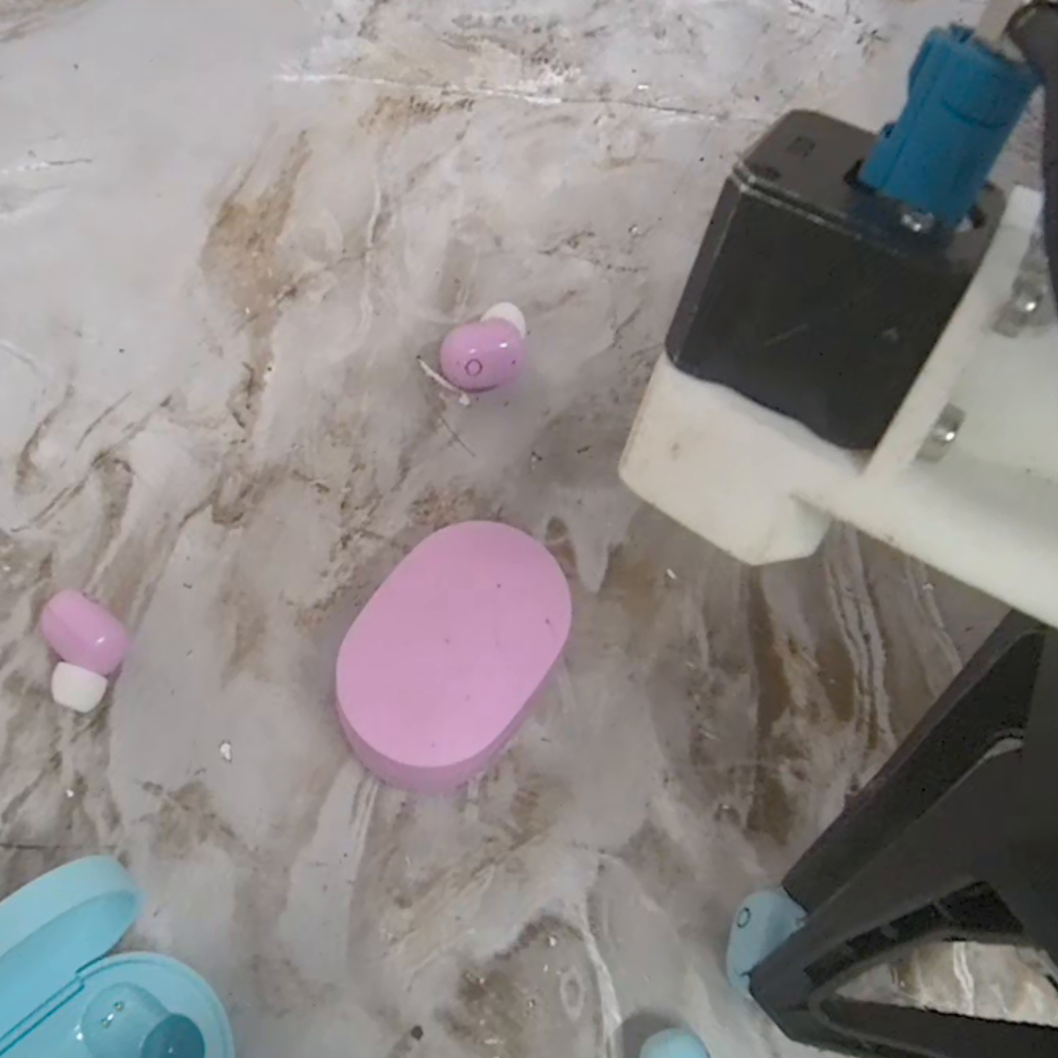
1. From this photo, how wide is the pink case at pixel (455, 637) in centimeters? A rough figure will do. Spell it out.
Four centimetres.
2. Checking: how far is the blue charging case at pixel (76, 1038) from my camera right now in centimeters? A rough figure will do. Spell it out.
Twenty-one centimetres.
3. How long is the pink case at pixel (455, 637) at its longest point in centimeters? A rough figure will do. Spell it out.
Six centimetres.
4. Need depth of the pink case at pixel (455, 637) from the camera. I need it in centimeters. A rough figure will do. Spell it out.
Twenty-three centimetres.
